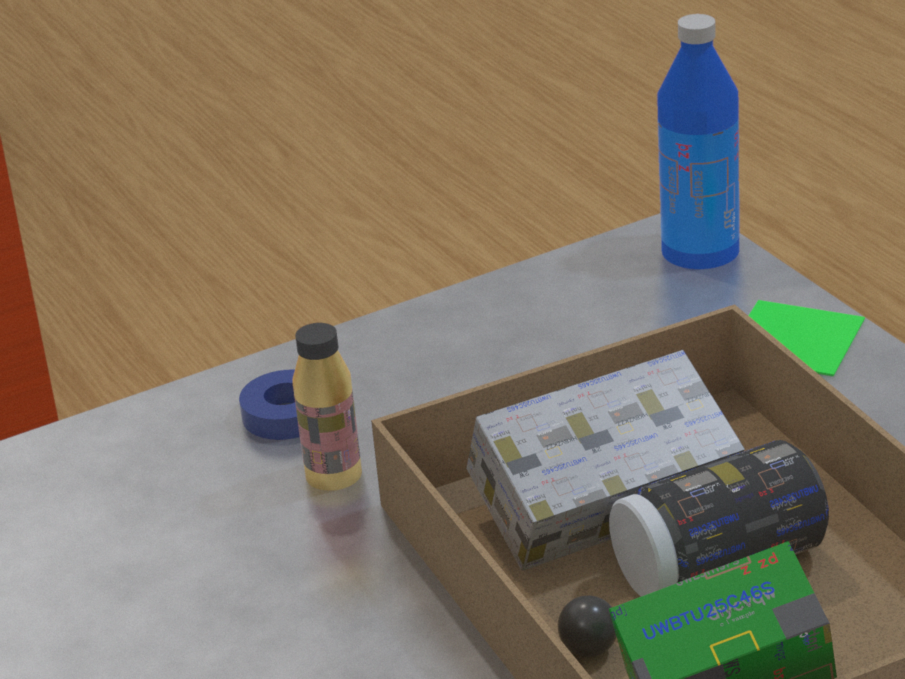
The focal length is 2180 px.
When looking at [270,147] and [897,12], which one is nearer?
[270,147]

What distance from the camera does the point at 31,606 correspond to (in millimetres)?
1522

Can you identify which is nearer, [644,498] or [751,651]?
[751,651]

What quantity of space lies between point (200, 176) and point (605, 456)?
2.69m

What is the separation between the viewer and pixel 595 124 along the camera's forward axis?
13.628 ft

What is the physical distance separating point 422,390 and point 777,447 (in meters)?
0.34

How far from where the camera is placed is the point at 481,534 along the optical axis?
1548 mm

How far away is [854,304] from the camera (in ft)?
11.58

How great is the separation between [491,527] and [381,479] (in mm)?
87

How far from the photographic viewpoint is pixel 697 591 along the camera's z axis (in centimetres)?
130.6

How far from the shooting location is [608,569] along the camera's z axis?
4.930ft

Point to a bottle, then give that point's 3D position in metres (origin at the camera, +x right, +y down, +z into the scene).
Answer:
[698,152], at (0.202, -0.153, 1.788)

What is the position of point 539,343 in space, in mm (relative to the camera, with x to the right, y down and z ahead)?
(70, 3, 1765)

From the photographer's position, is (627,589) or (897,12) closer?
(627,589)

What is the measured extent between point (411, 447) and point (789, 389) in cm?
28.0

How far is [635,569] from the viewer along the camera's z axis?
1461mm

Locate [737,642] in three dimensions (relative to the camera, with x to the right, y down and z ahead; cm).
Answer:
(16.7, 17.7, 127.9)

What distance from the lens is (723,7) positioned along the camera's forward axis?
4571 millimetres
